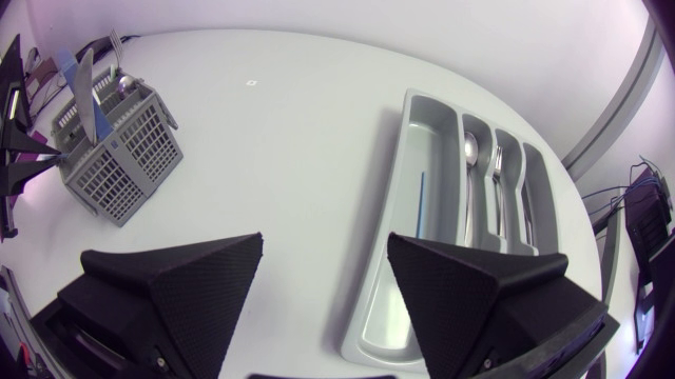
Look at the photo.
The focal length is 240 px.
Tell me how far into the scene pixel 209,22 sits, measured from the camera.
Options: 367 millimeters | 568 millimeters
568 millimeters
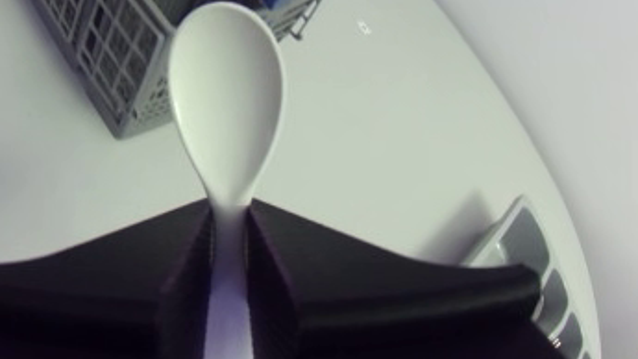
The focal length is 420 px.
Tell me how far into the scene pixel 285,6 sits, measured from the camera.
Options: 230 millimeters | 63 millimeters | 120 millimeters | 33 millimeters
230 millimeters
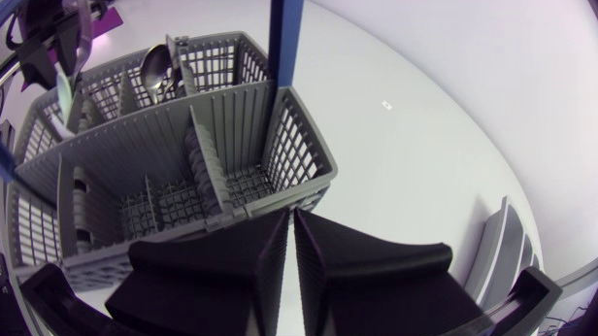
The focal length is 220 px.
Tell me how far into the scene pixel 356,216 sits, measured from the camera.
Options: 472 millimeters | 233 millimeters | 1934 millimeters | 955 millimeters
233 millimeters
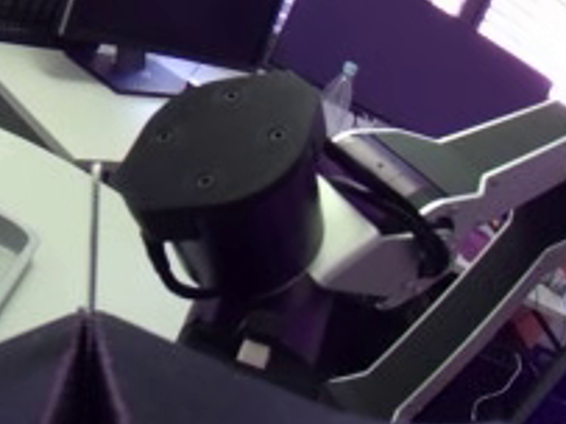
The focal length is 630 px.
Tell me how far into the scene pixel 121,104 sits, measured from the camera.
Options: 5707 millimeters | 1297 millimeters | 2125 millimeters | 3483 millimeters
1297 millimeters
